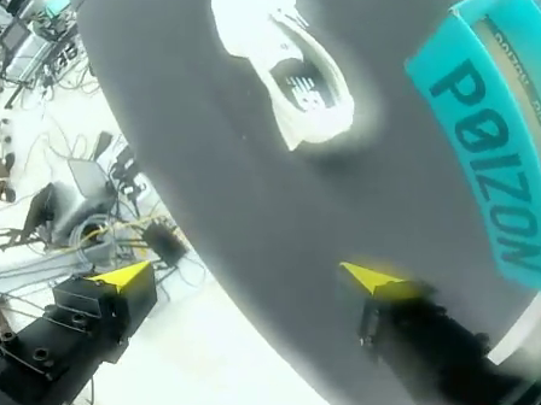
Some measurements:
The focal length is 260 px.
Where along the depth axis is the spot at pixel (198, 144), counting from the camera? [meters] Roughly is fine.
~0.34 metres.
Camera-to-spot at pixel (41, 127) range? [meters] Roughly is fine.
~1.19 metres.
How far away does the spot at pixel (73, 48) sit from the point where this was shot? [meters] Roughly is fine.
~1.09 metres.
What depth does the camera see the spot at pixel (411, 151) at? [meters] Roughly is fine.
~0.31 metres.
What's the depth of the spot at pixel (268, 160) in this frame? [meters] Roughly is fine.
~0.33 metres.
How far from the camera would you say the spot at pixel (400, 192) is? [meters] Roughly is fine.
~0.32 metres.
